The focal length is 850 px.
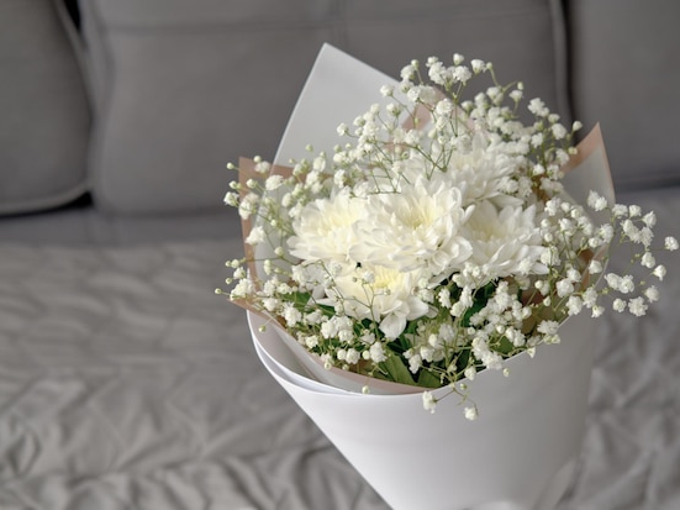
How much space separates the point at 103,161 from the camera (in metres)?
1.31

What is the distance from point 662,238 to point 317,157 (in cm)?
70

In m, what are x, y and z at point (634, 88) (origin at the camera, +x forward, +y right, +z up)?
(1.29, 0.45, 0.25)

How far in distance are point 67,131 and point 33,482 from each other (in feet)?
2.08

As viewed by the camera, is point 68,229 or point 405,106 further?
point 68,229

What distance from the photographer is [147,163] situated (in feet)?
4.23

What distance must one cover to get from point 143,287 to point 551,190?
0.72 m

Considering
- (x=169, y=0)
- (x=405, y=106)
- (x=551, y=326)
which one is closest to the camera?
(x=551, y=326)

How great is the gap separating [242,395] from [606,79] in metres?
0.74

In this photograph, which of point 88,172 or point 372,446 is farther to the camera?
point 88,172

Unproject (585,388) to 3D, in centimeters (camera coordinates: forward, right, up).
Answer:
(67, 19, -11)

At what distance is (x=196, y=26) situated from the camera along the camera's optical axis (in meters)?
1.26

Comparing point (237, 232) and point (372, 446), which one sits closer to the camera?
point (372, 446)

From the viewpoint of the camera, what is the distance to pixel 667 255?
45.6 inches

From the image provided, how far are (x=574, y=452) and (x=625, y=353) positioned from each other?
328 millimetres

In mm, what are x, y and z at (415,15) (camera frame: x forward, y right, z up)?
(1263, 112, 356)

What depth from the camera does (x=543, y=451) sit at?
2.11 feet

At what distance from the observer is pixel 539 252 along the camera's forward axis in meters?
0.55

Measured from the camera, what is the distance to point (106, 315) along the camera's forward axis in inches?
45.6

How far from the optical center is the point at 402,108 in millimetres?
708

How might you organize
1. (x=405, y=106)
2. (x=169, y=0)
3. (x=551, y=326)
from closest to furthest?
(x=551, y=326) → (x=405, y=106) → (x=169, y=0)

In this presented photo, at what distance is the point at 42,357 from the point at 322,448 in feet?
1.34

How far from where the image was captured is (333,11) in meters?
1.26
